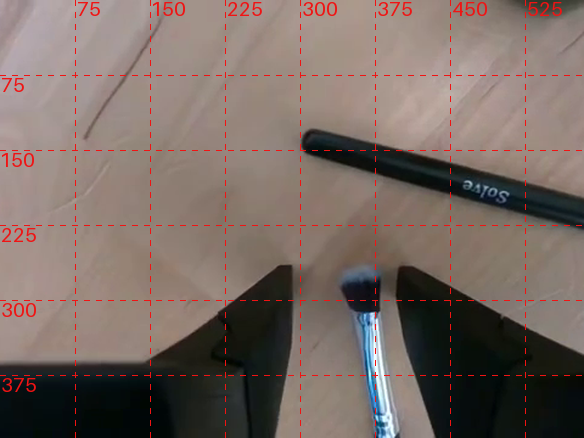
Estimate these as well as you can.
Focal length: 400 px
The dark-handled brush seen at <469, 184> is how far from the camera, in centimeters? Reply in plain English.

In this image, the depth of the dark-handled brush seen at <469, 184> is roughly 9.2 centimeters.

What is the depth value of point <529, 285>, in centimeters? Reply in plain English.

The camera is separated from point <529, 285> by 10.1 centimeters.

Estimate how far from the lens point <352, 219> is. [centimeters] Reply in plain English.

The camera depth at point <352, 219> is 10.0 centimeters.

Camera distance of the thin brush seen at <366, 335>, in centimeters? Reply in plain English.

In this image, the depth of the thin brush seen at <366, 335> is roughly 10.7 centimeters.

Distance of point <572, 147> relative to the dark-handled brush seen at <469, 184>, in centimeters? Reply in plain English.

The vector from the dark-handled brush seen at <469, 184> to point <572, 147> has a length of 2.7 centimeters.

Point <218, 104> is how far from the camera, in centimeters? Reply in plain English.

The distance from the camera to point <218, 104> is 9.5 centimeters.

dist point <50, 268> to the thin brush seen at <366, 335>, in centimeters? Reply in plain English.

Point <50, 268> and the thin brush seen at <366, 335> sit about 8.9 centimeters from each other.

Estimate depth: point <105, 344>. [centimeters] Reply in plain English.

By my estimate, point <105, 344> is 11.7 centimeters from the camera.

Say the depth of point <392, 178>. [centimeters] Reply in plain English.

The camera depth at point <392, 178> is 9.6 centimeters.

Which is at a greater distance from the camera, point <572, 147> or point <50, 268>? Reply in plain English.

Between point <572, 147> and point <50, 268>, the greater distance from the camera belongs to point <50, 268>.

